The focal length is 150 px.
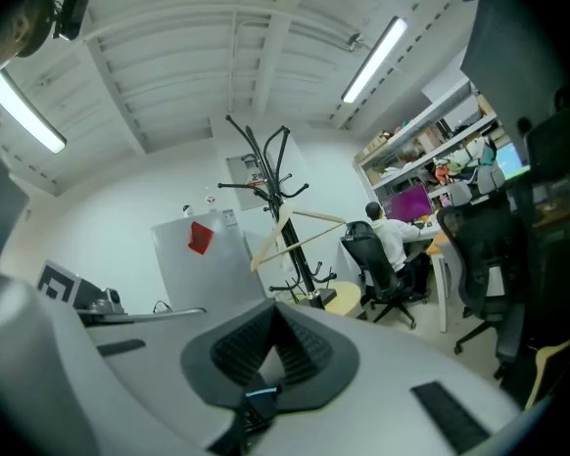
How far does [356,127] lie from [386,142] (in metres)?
1.191

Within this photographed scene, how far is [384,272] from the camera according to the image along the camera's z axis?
3.871 ft

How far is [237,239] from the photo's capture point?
2.998 feet

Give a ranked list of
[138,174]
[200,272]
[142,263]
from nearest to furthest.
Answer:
[200,272]
[142,263]
[138,174]

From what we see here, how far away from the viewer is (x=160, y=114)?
1072 mm

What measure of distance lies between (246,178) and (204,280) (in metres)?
1.005

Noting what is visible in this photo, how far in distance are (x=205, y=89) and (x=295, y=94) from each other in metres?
1.199

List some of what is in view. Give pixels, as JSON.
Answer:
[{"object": "rack", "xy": [274, 169]}, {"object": "hanger", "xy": [313, 216]}]

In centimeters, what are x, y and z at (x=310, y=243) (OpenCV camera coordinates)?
(25.7, 15.1, 145.5)

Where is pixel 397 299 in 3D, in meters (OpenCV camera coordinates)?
(1.218, 0.782, 1.326)

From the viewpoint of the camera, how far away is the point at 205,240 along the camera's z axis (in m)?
0.810

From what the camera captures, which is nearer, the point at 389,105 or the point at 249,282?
the point at 249,282

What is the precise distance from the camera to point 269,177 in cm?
55.8

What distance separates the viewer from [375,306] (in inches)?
63.03

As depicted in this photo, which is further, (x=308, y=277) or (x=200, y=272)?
(x=200, y=272)

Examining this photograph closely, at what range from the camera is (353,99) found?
1.428m

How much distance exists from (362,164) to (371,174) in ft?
0.690

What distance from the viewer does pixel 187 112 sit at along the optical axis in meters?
1.235
